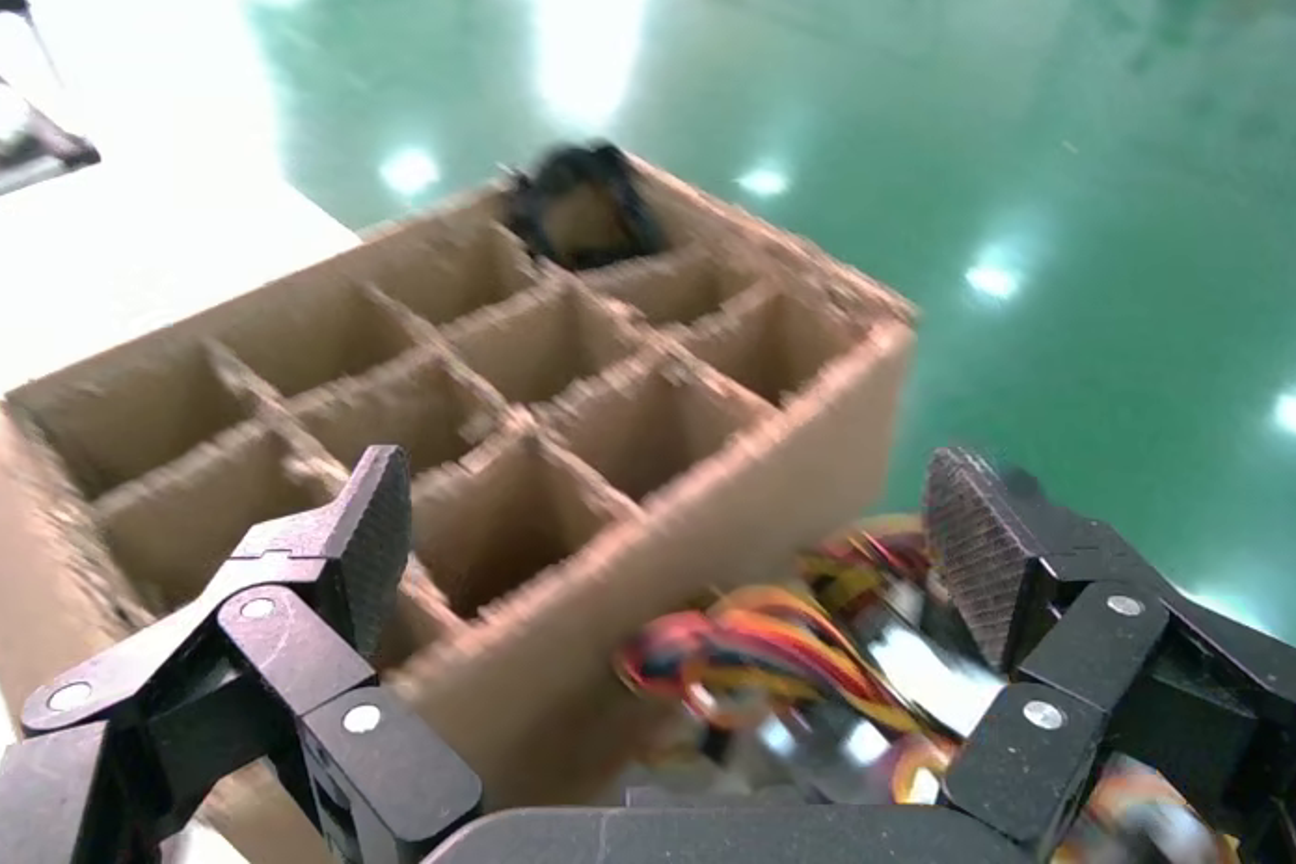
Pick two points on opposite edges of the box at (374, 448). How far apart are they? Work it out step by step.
True size ~ 41.5 cm
Opposite edges: (31, 383), (827, 534)
Size in the image = sqrt((827 - 31)**2 + (534 - 383)**2) = 810 px
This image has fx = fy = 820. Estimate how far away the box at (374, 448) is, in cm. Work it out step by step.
Depth = focal length * true size / size in the image = 820 * 41.5 / 810 = 42.0 cm
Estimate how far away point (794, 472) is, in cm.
40.0
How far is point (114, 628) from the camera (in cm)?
31.0
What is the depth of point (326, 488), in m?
0.38
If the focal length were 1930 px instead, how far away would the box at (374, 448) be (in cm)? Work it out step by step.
Depth = focal length * true size / size in the image = 1930 * 41.5 / 810 = 98.9 cm
